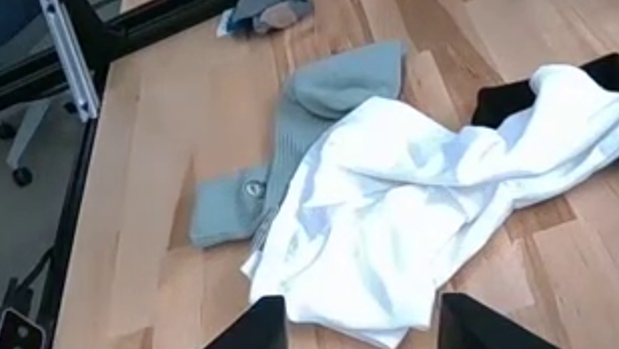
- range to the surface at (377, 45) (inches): 23
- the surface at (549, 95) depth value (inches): 18
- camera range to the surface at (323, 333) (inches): 17
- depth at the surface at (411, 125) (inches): 19
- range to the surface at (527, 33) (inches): 22
